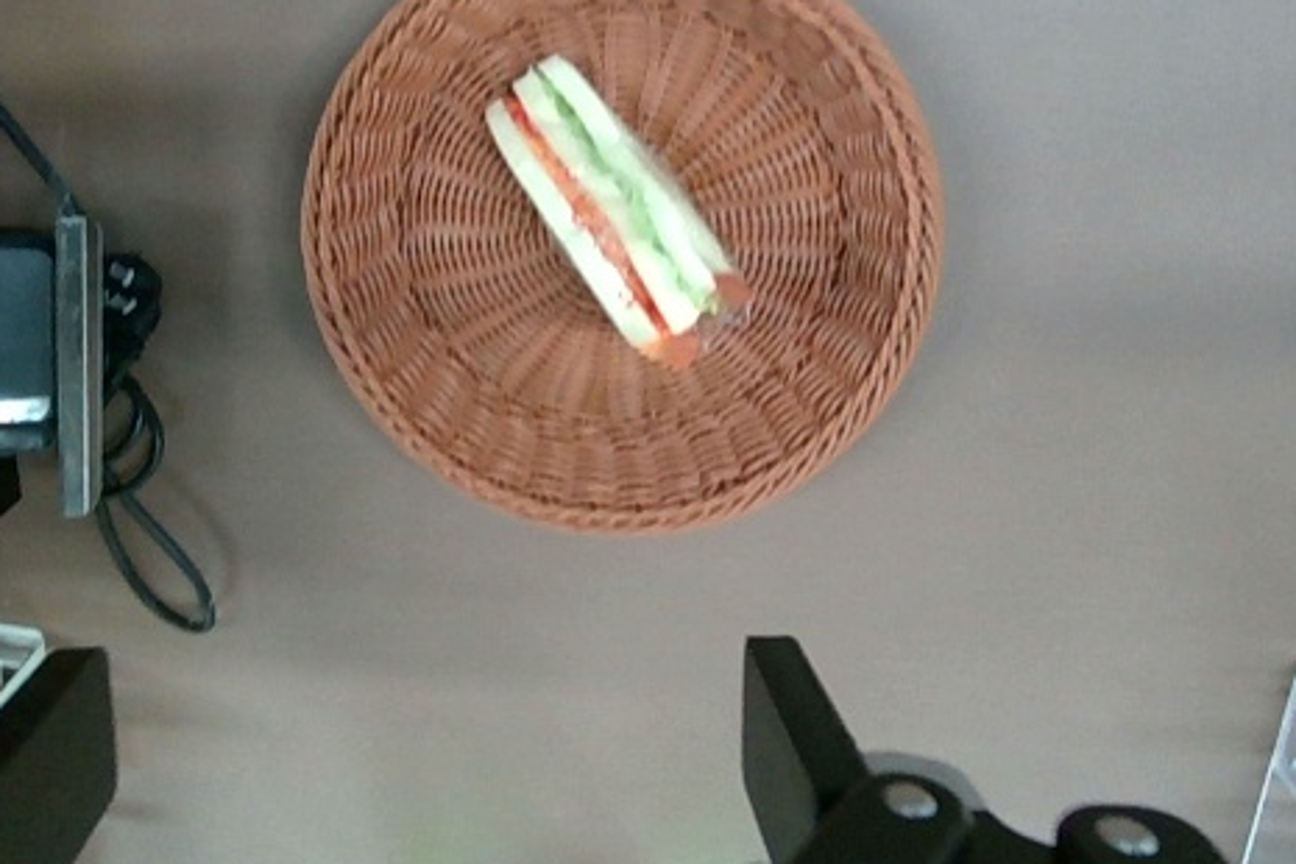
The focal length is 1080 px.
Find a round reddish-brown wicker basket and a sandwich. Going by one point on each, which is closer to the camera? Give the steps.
Round reddish-brown wicker basket: pixel (402, 335), depth ≈ 54.6 cm
Sandwich: pixel (608, 202), depth ≈ 45.1 cm
Compare the depths: 45.1 < 54.6
Answer: sandwich
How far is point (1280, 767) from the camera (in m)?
0.626
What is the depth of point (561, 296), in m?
0.548
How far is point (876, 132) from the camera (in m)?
0.482
